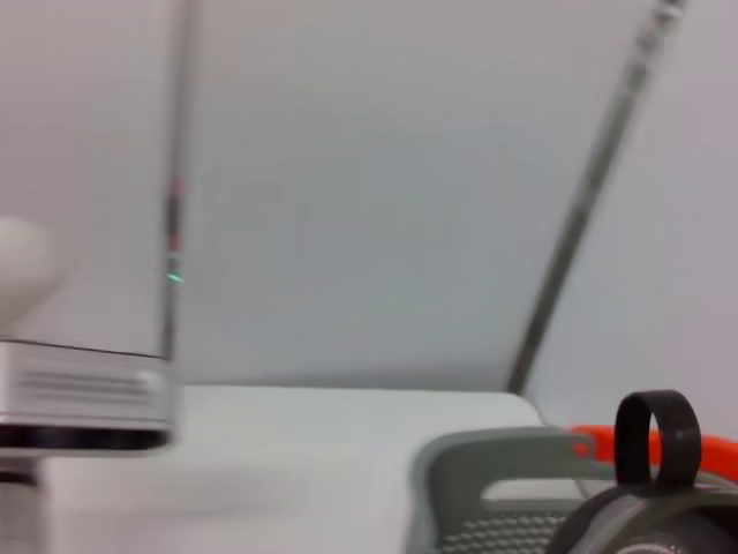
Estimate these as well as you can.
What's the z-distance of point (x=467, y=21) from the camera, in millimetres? That's 571 mm.
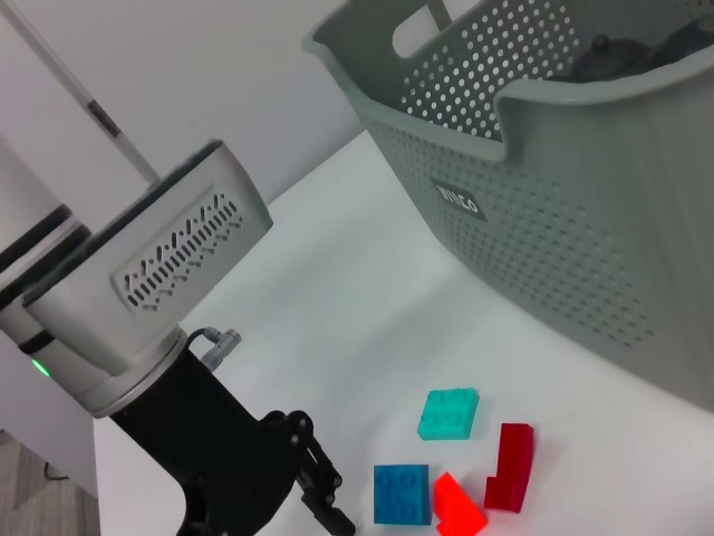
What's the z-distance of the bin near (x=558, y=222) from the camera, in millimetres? That's 298 mm.
